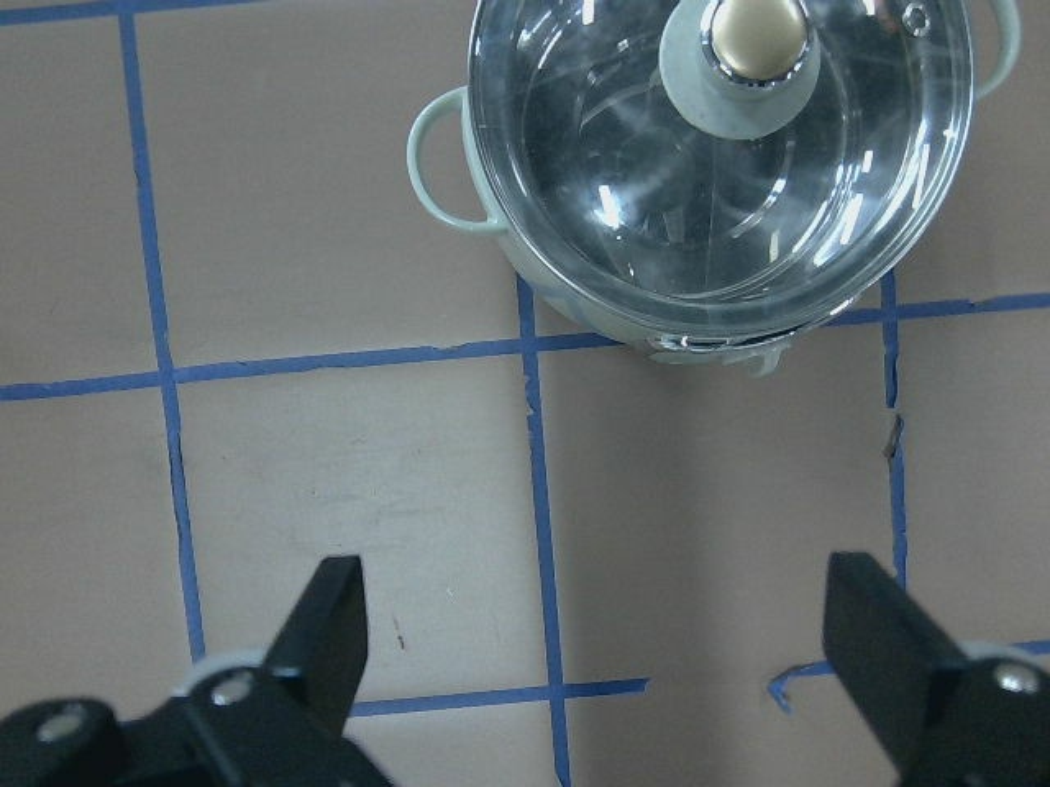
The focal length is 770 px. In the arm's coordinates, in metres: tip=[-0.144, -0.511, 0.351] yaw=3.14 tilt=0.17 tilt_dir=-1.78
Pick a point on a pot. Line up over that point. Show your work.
Pot: at (722, 164)
Going straight down, the gripper lands at: (550, 429)
Gap right in the picture: about 0.103 m
Gap up in the picture: about 0.160 m
Picture right, in the arm's axes = (cos(yaw), sin(yaw)) = (cos(3.14), sin(3.14)) = (-1.000, 0.002)
Picture up, in the arm's axes = (-sin(yaw), cos(yaw)) = (-0.002, -1.000)
Move = gap right * picture right + gap up * picture up = 0.103 * (-1.000, 0.002) + 0.160 * (-0.002, -1.000) = (-0.103, -0.160) m
Goal = tip + move = (-0.144, -0.511) + (-0.103, -0.160) = (-0.247, -0.671) m
Distance to move = sqrt((-0.103)^2 + (-0.160)^2) = 0.190 m
Lined up to begin with (within 0.02 m)? 0.190 >= 0.02, so no
